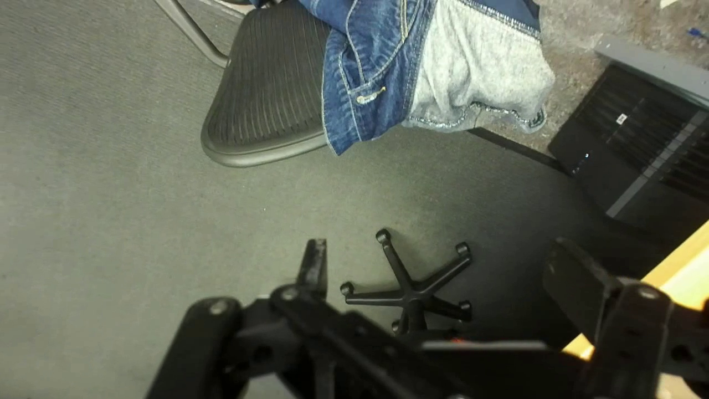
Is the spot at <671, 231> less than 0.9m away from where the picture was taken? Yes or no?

no

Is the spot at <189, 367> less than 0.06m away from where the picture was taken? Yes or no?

no

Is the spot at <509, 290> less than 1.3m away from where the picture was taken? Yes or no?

no

